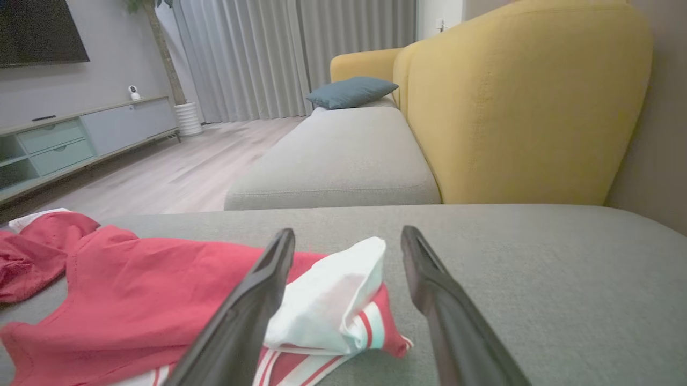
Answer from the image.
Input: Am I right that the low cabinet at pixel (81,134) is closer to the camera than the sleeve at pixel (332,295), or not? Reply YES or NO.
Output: NO.
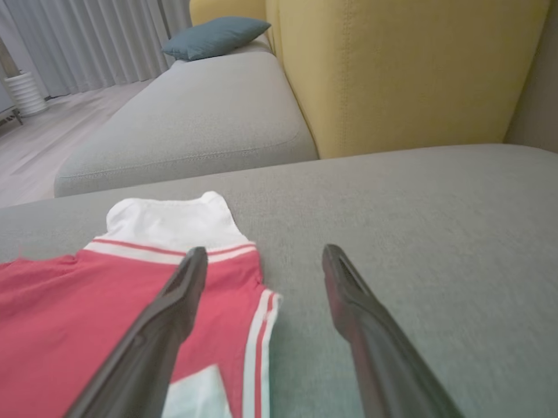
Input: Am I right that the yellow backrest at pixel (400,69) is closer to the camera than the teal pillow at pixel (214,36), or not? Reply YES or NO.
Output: YES.
